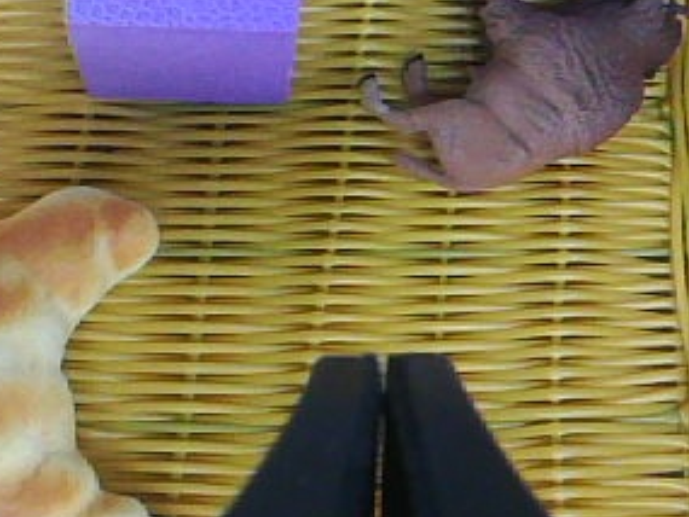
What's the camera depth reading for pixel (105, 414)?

Around 332 millimeters

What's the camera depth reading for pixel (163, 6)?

Around 303 millimeters

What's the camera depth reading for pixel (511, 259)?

Around 347 millimeters

